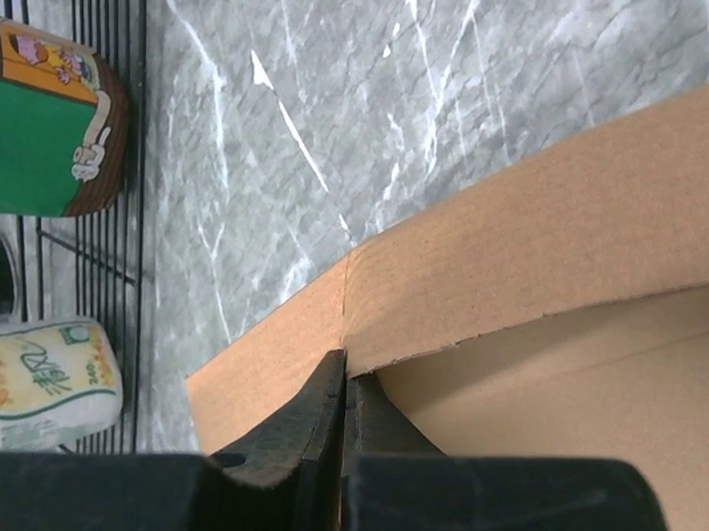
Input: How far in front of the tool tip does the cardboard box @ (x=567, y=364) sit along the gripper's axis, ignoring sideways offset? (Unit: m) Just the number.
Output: 0.030
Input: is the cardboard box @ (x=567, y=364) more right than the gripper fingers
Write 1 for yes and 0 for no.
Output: 1
